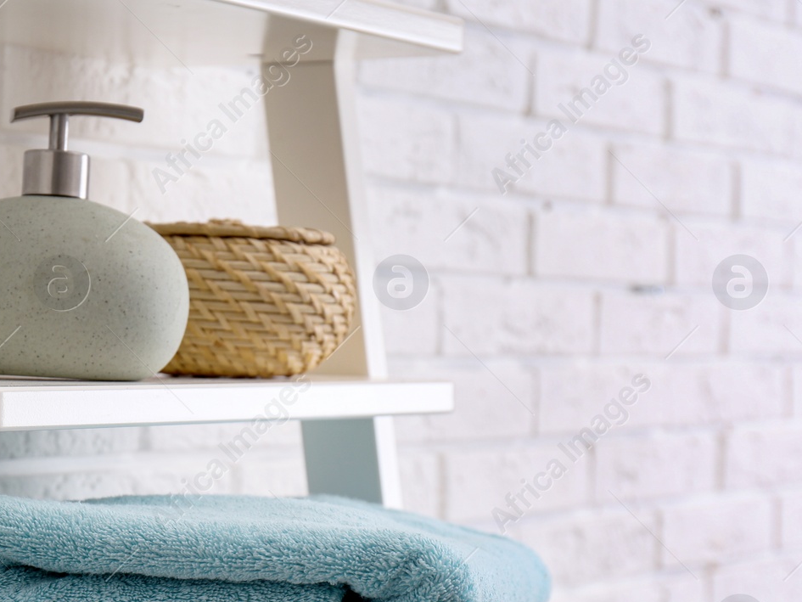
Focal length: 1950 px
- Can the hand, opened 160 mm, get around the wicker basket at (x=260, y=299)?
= Yes
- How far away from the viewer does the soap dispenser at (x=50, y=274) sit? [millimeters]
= 934
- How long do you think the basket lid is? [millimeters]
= 100
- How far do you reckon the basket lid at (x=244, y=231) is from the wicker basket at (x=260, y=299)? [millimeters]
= 39
